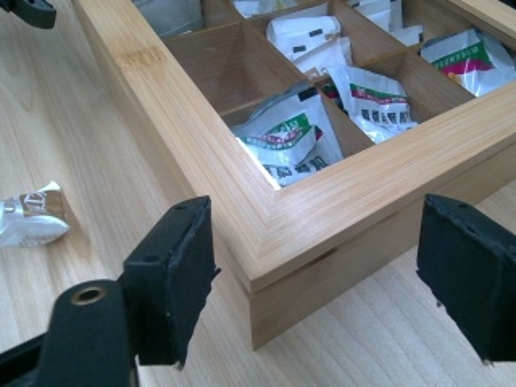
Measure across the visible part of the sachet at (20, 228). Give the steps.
Real size ≈ 2.5 cm
Edges: (9, 199), (27, 246)
Size in pixels = √((27 − 9)² + (246 − 199)²) = 50 px
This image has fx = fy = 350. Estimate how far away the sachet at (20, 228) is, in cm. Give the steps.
Distance from the camera = focal length × real size / size in pixels = 350 × 2.5 / 50 = 17.5 cm
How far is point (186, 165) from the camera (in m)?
0.125
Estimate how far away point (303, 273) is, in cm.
13.6
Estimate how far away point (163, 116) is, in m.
0.143
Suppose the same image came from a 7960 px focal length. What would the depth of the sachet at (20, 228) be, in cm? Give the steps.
Distance from the camera = focal length × real size / size in pixels = 7960 × 2.5 / 50 = 398.0 cm
